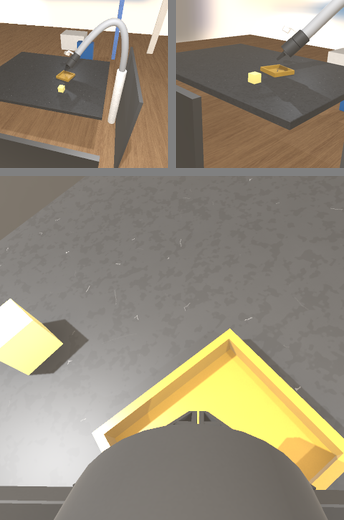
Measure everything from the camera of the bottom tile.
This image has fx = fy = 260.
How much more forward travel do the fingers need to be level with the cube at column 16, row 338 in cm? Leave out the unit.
8.9
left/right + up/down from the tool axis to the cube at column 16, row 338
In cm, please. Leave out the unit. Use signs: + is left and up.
[+14.7, +1.9]
